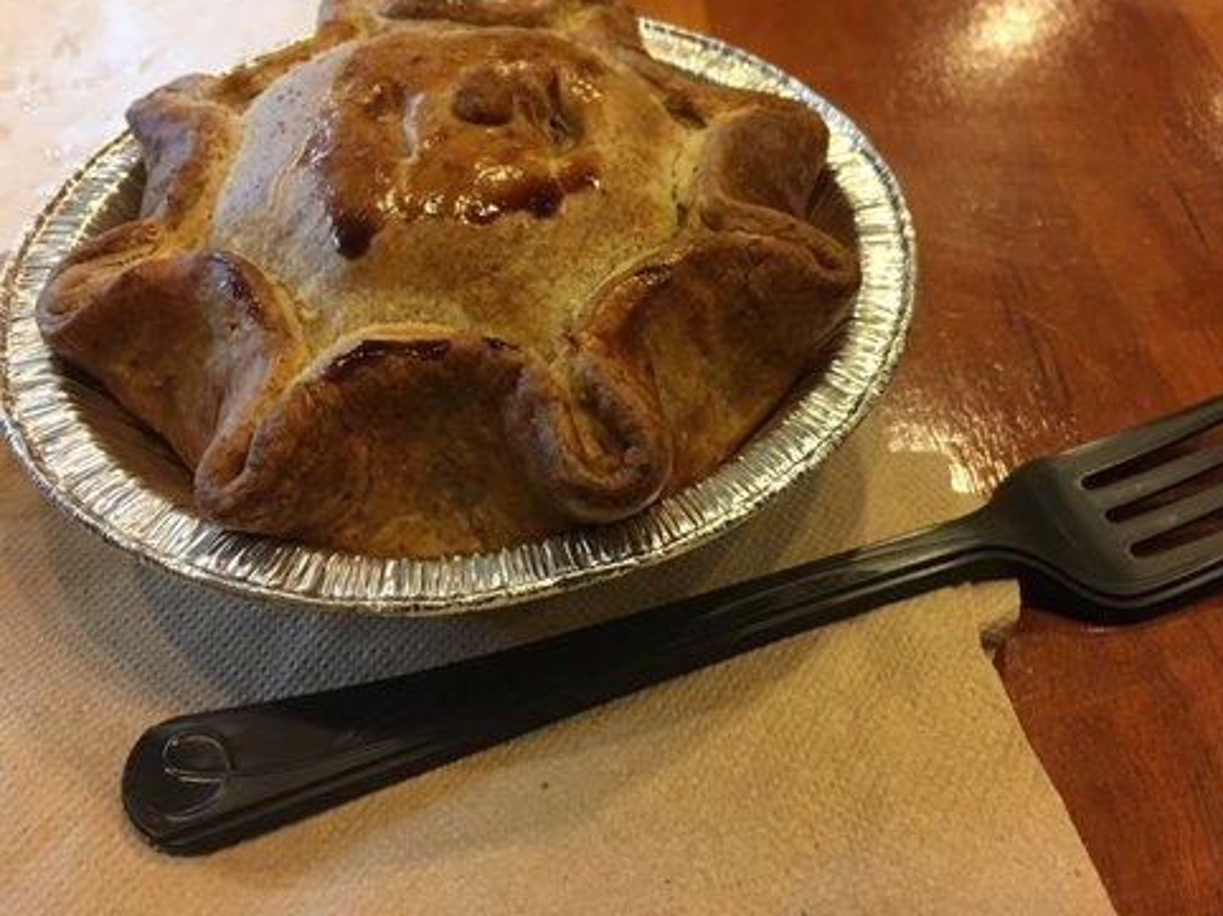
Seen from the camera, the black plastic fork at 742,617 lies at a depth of 24.1 centimeters.
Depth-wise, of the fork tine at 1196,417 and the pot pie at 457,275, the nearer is the pot pie.
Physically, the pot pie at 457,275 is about 10.0 centimeters in length.
